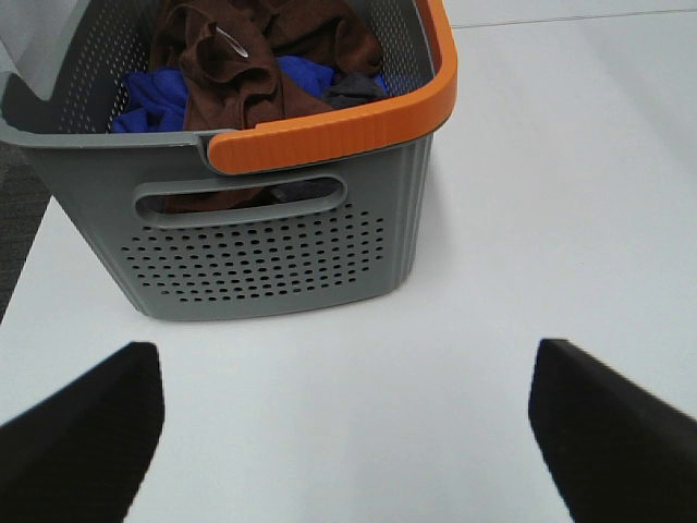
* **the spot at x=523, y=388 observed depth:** 0.378 m
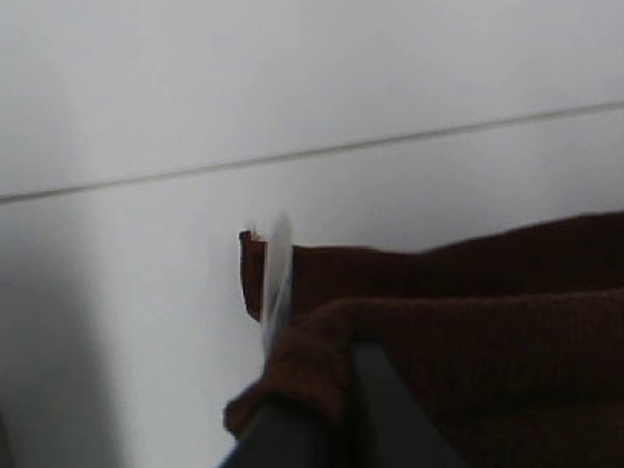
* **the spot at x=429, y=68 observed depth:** 0.416 m
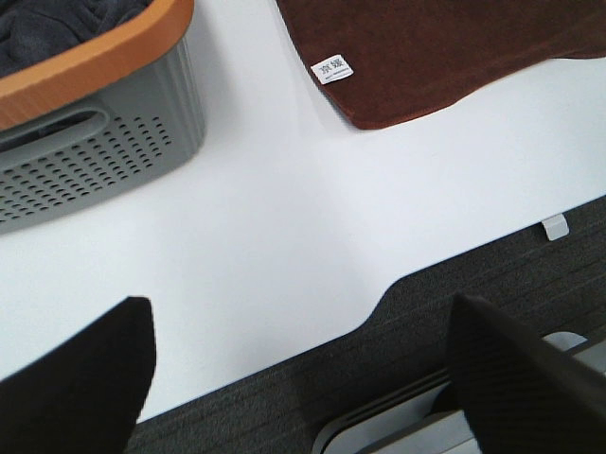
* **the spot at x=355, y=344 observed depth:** 1.051 m
